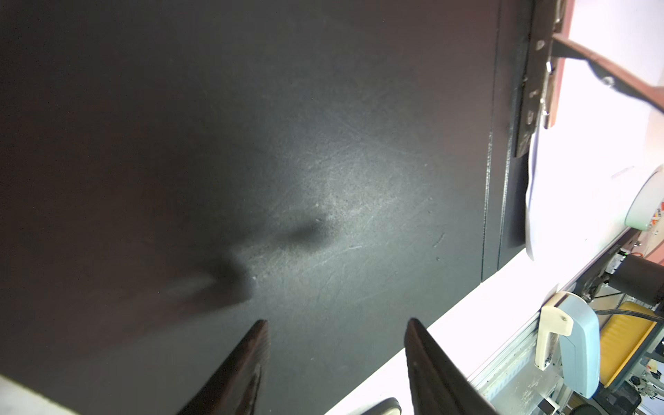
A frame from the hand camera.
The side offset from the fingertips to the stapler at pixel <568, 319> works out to 31.9 centimetres right.
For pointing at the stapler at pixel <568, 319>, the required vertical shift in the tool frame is down.
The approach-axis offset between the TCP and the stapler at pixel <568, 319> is 14.8 centimetres.
